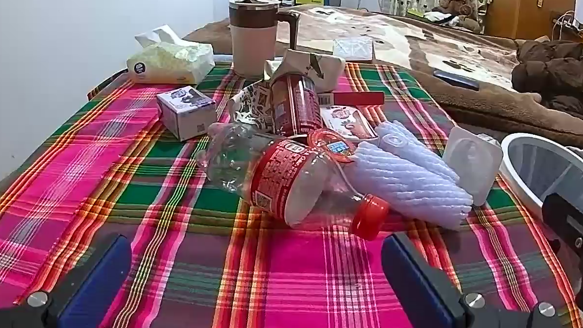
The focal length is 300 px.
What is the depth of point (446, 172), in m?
0.23
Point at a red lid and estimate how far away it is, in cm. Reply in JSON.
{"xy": [372, 212], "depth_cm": 17.8}
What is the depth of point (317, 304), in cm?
16.7
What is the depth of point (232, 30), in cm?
47.9
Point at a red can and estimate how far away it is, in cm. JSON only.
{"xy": [296, 104], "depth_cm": 28.1}
